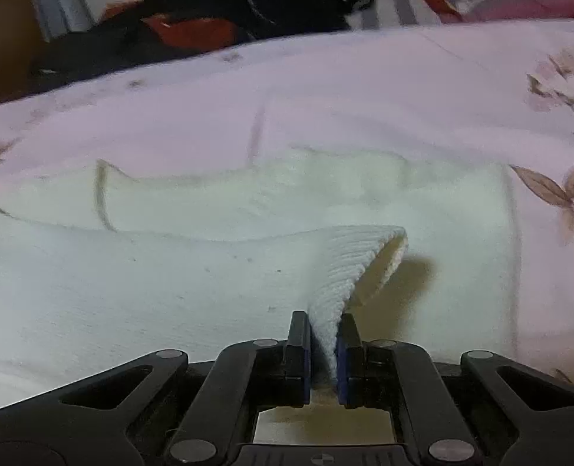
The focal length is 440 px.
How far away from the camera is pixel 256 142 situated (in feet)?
0.997

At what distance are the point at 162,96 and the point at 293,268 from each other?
0.927 ft

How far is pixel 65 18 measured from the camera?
160.9 centimetres

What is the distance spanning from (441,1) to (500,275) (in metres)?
1.178

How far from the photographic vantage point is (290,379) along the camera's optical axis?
0.095m

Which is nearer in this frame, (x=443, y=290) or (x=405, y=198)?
(x=443, y=290)

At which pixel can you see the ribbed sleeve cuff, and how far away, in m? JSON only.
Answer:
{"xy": [358, 264], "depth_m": 0.156}

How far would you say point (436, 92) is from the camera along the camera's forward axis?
0.308m

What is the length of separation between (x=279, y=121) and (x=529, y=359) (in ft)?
0.763

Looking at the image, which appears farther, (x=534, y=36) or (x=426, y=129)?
(x=534, y=36)

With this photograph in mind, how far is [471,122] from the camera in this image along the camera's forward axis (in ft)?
0.920

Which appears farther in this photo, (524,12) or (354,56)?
(524,12)

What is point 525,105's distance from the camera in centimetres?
28.2

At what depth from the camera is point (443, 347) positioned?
0.581 ft

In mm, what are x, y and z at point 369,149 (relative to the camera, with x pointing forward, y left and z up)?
(275, -52, 53)

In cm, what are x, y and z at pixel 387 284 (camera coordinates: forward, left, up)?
(20.4, -4.8, -2.5)

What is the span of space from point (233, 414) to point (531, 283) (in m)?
0.179

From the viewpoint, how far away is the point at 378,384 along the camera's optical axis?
9.5 cm
